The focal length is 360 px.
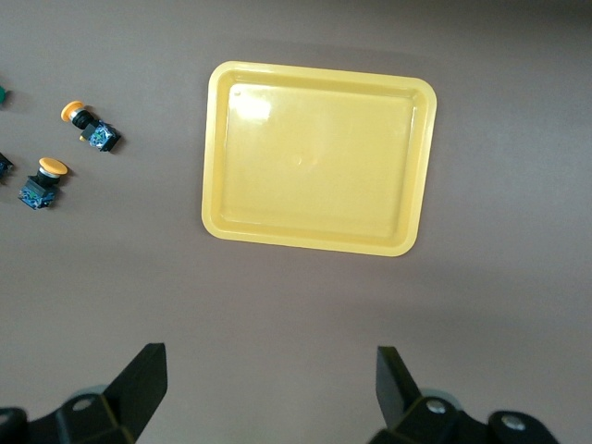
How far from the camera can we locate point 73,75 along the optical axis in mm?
556

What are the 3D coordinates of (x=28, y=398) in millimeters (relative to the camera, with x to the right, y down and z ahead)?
(-496, 321, 652)

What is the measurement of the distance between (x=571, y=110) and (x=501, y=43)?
0.480 ft

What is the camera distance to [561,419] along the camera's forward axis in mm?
614

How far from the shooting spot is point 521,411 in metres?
0.615

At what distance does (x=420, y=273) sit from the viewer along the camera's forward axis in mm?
584

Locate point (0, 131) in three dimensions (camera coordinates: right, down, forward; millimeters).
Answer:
(-482, -148, 574)

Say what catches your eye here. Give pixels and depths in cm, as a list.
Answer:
- yellow tray (314,157): 56.2 cm
- yellow buttons (44,180): 55.9 cm

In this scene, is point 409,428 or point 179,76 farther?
point 179,76

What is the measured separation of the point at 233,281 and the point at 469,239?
0.391m

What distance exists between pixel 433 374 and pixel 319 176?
1.280 ft

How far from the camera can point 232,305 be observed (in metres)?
0.607

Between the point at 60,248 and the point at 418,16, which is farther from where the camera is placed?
the point at 60,248

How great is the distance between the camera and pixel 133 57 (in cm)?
54.9

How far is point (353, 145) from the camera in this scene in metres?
0.557

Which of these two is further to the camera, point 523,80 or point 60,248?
point 60,248

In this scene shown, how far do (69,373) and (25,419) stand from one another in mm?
656

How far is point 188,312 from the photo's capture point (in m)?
0.612
